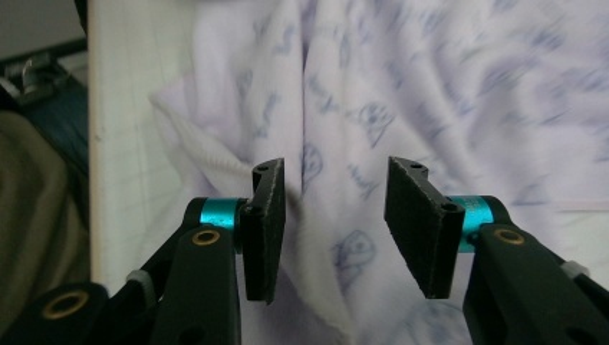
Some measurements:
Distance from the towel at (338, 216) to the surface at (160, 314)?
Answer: Approximately 5 inches.
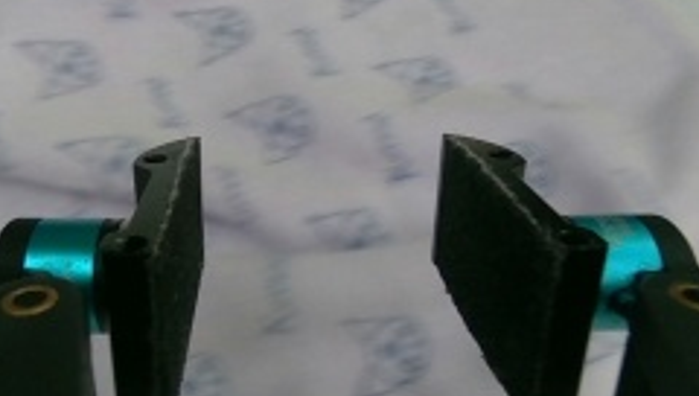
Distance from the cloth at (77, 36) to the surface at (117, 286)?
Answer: Approximately 7 inches.
